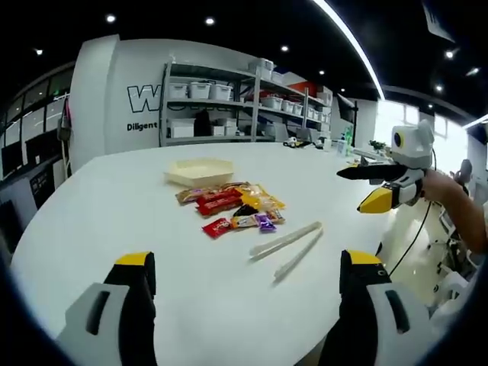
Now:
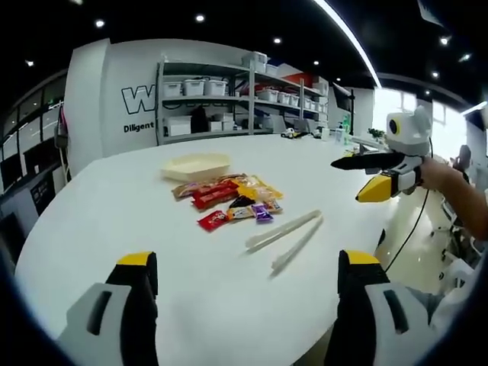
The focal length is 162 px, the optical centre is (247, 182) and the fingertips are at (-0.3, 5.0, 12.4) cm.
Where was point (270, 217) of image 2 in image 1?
[273, 227]
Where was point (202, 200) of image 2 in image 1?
[207, 206]
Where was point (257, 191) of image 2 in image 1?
[260, 201]
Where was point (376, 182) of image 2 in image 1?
[377, 194]
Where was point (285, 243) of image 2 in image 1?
[287, 253]
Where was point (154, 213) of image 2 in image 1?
[157, 217]
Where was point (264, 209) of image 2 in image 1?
[267, 219]
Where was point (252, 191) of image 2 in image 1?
[255, 200]
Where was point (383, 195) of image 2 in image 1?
[383, 207]
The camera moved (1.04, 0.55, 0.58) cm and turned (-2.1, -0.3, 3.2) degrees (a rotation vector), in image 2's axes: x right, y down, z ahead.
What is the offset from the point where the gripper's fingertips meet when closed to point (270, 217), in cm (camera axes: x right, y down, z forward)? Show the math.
Match in image 1: (273, 227)
Lens distortion: small
Corrected for the turn = (273, 227) rotated by (2.1, 0.3, -3.2) degrees = (276, 219)
Disparity in x = 276 - 270 = 6 px, too small to triangulate
Depth ≈ 24.6 cm
Right of the camera ≈ 3.6 cm
Down from the camera ≈ 5.5 cm
From the fingertips = (right, down, depth) - fingertips = (3.6, 5.5, 24.6) - (-0.3, 5.0, 12.4) = (3.9, 0.5, 12.2) cm
Between the fingers? no
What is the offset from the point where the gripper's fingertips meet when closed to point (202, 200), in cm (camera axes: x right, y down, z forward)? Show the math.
Match in image 1: (207, 206)
Lens distortion: small
Corrected for the turn = (207, 206) rotated by (2.1, 0.3, -3.2) degrees = (209, 202)
Disparity in x = 209 - 202 = 7 px, too small to triangulate
Depth ≈ 27.8 cm
Right of the camera ≈ -8.0 cm
Down from the camera ≈ 3.1 cm
From the fingertips = (right, down, depth) - fingertips = (-8.0, 3.1, 27.8) - (-0.3, 5.0, 12.4) = (-7.7, -1.9, 15.4) cm
Between the fingers? no
